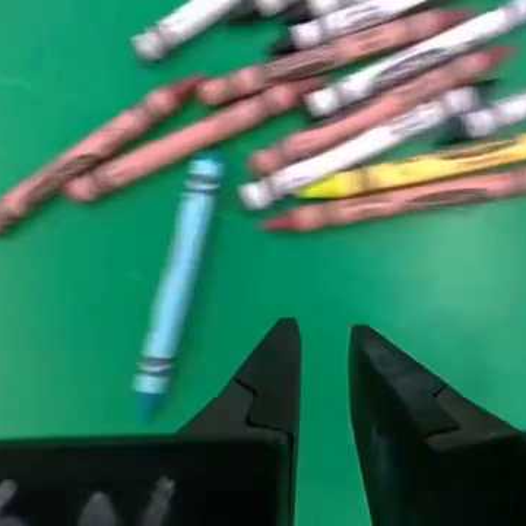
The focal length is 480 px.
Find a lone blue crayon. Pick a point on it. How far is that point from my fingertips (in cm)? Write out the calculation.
Where the fingertips would meet: at (323, 346), depth: about 10.9 cm
Lone blue crayon: at (176, 278), depth: about 15.4 cm
Forward = object depth - fingertip depth = 15.4 - 10.9 = 4.5 cm
Right of the fingertips: about -4.3 cm
Down from the fingertips: about -1.4 cm
Distance = sqrt(forward^2 + right^2 + down^2) = sqrt(4.5^2 + (-4.3)^2 + (-1.4)^2) = 6.4 cm
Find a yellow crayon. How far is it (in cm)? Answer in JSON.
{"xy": [444, 162], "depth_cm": 15.1}
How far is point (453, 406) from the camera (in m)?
0.07
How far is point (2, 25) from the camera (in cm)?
16.7
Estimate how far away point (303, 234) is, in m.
0.16
